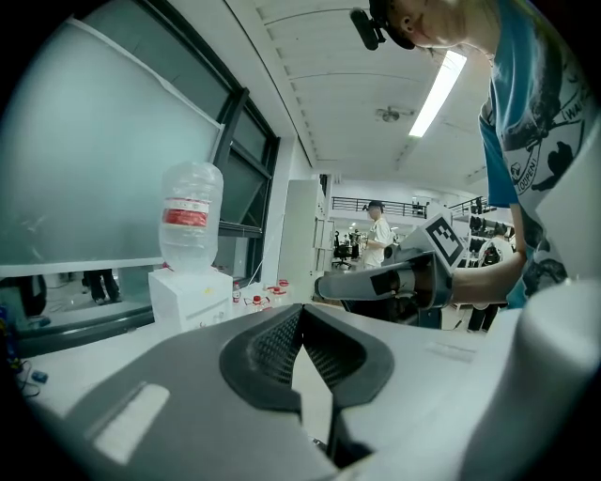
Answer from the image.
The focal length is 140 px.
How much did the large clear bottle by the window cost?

Can't tell from the photo

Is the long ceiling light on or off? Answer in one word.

On

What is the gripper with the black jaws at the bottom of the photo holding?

Nothing that can be seen

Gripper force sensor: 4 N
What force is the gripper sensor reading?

4 N

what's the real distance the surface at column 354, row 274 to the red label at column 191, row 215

about 56 cm

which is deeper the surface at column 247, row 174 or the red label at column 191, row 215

the surface at column 247, row 174

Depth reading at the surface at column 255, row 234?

about 174 cm

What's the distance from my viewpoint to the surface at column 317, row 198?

about 177 cm

